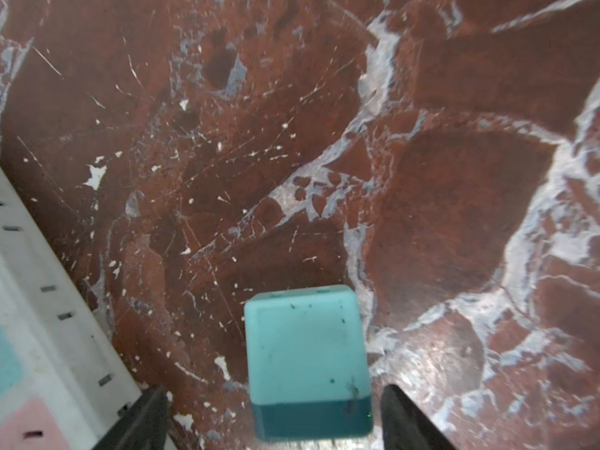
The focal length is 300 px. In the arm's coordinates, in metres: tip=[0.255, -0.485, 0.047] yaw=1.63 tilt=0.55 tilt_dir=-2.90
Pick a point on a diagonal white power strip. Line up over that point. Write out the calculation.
Diagonal white power strip: at (30, 299)
Going straight down, the gripper lands at: (274, 392)
Error right in the image ≈ -0.092 m
Error up in the image ≈ 0.029 m
Image right, in the arm's axes = (cos(yaw), sin(yaw)) = (cos(1.63), sin(1.63)) = (-0.059, 0.998)
Image up, in the arm's axes = (-sin(yaw), cos(yaw)) = (-0.998, -0.059)
Move = error right * image right + error up * image up = -0.092 * (-0.059, 0.998) + 0.029 * (-0.998, -0.059) = (-0.024, -0.094) m
New position = tip + move = (0.255, -0.485) + (-0.024, -0.094) = (0.231, -0.579) m
Length of the move = sqrt((-0.024)^2 + (-0.094)^2) = 0.097 m
Lined up already (within 0.02 m)? 0.097 >= 0.02, so no
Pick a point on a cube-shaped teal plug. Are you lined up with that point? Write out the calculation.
Cube-shaped teal plug: at (306, 359)
Going straight down, the gripper lands at: (274, 392)
Error right in the image ≈ 0.011 m
Error up in the image ≈ 0.010 m
Image right, in the arm's axes = (cos(yaw), sin(yaw)) = (cos(1.63), sin(1.63)) = (-0.059, 0.998)
Image up, in the arm's axes = (-sin(yaw), cos(yaw)) = (-0.998, -0.059)
Move = error right * image right + error up * image up = 0.011 * (-0.059, 0.998) + 0.010 * (-0.998, -0.059) = (-0.011, 0.010) m
New position = tip + move = (0.255, -0.485) + (-0.011, 0.010) = (0.244, -0.475) m
Length of the move = sqrt((-0.011)^2 + 0.010^2) = 0.015 m
Lined up (within 0.02 m)? 0.015 < 0.02, so yes
